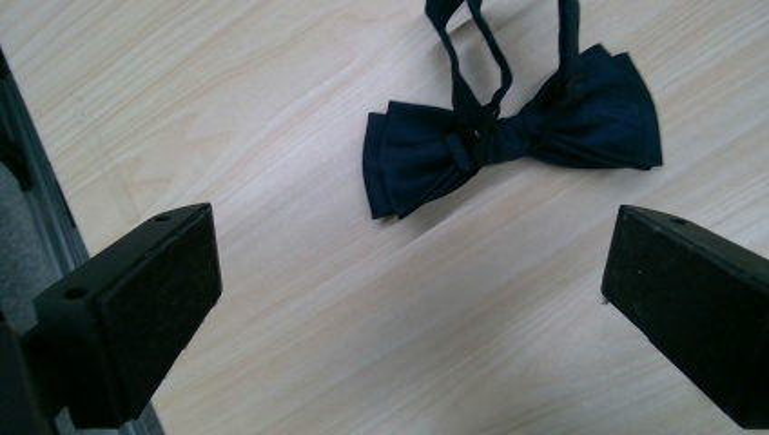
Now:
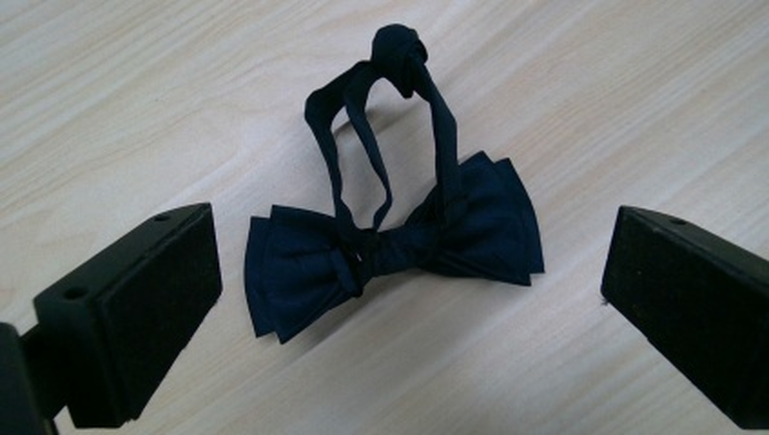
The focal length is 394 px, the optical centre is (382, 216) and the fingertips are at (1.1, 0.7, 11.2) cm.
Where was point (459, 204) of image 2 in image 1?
[579, 84]
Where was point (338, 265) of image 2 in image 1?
[454, 148]
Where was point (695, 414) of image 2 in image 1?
out of view
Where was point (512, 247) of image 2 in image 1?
[630, 134]
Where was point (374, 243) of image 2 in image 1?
[492, 123]
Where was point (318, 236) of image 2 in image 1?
[432, 127]
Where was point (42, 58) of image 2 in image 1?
out of view
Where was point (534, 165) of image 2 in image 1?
[656, 59]
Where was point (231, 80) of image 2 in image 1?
out of view
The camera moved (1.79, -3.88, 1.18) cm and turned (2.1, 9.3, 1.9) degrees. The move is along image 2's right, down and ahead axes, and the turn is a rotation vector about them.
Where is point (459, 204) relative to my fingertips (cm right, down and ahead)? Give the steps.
Same point in image 1: (579, 84)
Lens distortion: small
Corrected for the turn = (579, 84) rotated by (-2.1, -9.3, -1.9) degrees = (499, 103)
Parallax in y = 103 − 204 = -101 px
Pixels from centre = 103 − 216 = -113 px
Depth = (focal length × move down − pixels from centre × move ahead) / parallax = (394 × (-3.88) − (-113) × 1.18) / (-101) = (-1528.72 − (-133.34)) / (-101) = -1395.38 / (-101) = 13.8 cm
Right of the camera = (x − centre x) × depth / focal length = (459 − 382) × 13.8 / 394 = 2.7 cm
Down from the camera = (y − centre y) × depth / focal length = (204 − 216) × 13.8 / 394 = -0.4 cm
From the fingertips = (right, down, depth) − fingertips = (2.7, -0.4, 13.8) − (1.1, 0.7, 11.2) = (1.6, -1.1, 2.6) cm
Between the fingers? no
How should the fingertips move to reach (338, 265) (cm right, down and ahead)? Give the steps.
Same point in image 1: (454, 148)
Lens distortion: small
Corrected for the turn = (454, 148) rotated by (-2.1, -9.3, -1.9) degrees = (387, 163)
Parallax in y = 163 − 265 = -102 px
Pixels from centre = 163 − 216 = -53 px
Depth = (focal length × move down − pixels from centre × move ahead) / parallax = (394 × (-3.88) − (-53) × 1.18) / (-102) = (-1528.72 − (-62.54)) / (-102) = -1466.18 / (-102) = 14.4 cm
Right of the camera = (x − centre x) × depth / focal length = (338 − 382) × 14.4 / 394 = -1.6 cm
Down from the camera = (y − centre y) × depth / focal length = (265 − 216) × 14.4 / 394 = 1.8 cm
From the fingertips = (right, down, depth) − fingertips = (-1.6, 1.8, 14.4) − (1.1, 0.7, 11.2) = (-2.7, 1.1, 3.2) cm
Between the fingers? no
